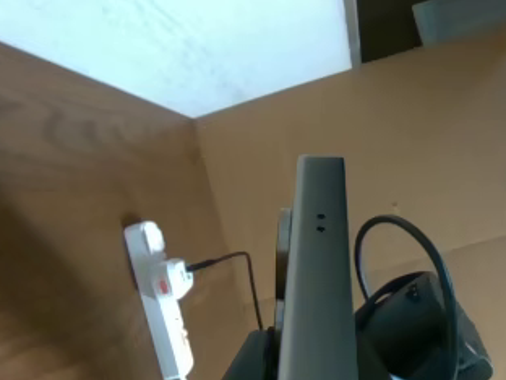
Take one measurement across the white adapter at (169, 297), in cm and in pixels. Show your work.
Real size ≈ 20.4 cm
Opposite edges: (147, 223), (190, 368)
Size in the image = sqrt((190 - 147)^2 + (368 - 223)^2) = 151 px
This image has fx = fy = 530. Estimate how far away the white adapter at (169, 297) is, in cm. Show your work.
Depth = focal length * real size / size in the image = 530 * 20.4 / 151 = 71.6 cm
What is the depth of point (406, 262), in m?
1.06
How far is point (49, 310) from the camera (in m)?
0.50
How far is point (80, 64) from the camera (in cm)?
66.5
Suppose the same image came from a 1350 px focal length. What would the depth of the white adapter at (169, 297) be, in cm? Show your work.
Depth = focal length * real size / size in the image = 1350 * 20.4 / 151 = 182.4 cm
